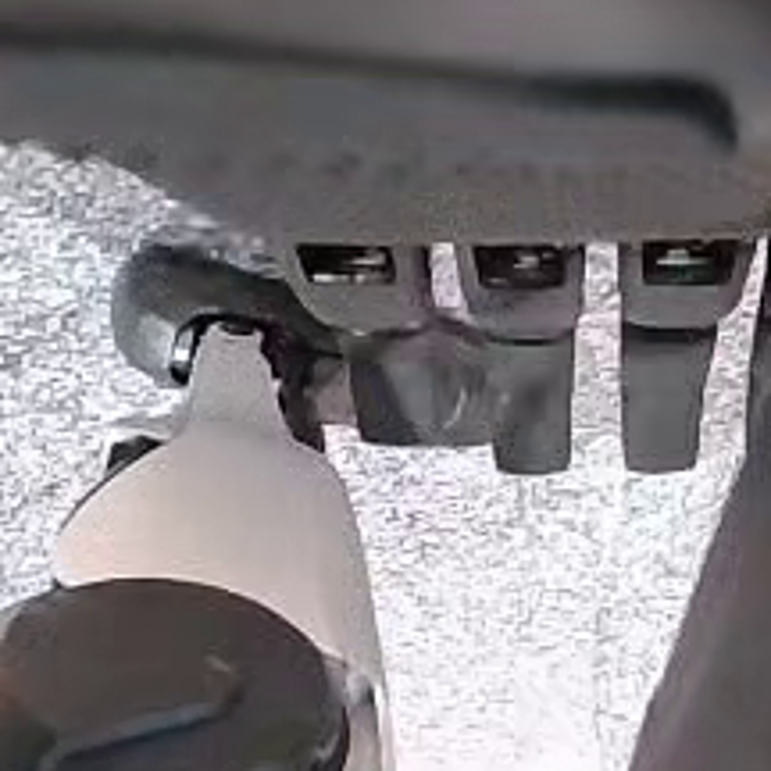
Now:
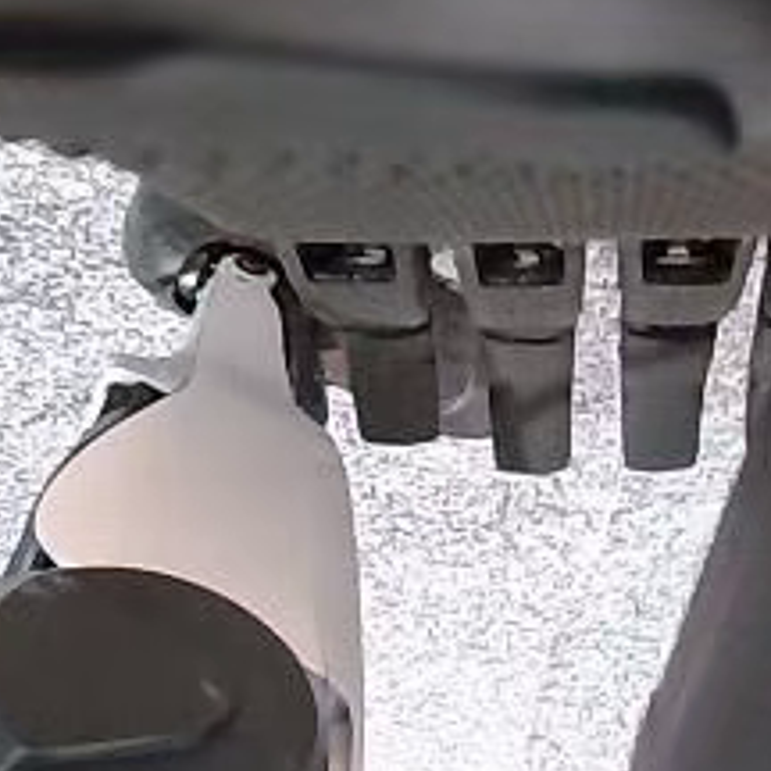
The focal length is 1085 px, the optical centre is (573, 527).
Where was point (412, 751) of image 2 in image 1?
[486, 751]
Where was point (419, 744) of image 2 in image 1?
[491, 743]
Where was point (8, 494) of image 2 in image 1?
hidden
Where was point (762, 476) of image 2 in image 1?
on the gripper
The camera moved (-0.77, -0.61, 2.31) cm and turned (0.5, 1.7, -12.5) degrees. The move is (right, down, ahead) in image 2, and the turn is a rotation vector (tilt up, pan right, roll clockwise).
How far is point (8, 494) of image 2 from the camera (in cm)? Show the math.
In image 1: hidden, so can't triangulate
Depth ≈ 62.6 cm
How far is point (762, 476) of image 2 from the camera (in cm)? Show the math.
In image 1: it moves with the camera, so can't triangulate
Depth ≈ 7.7 cm
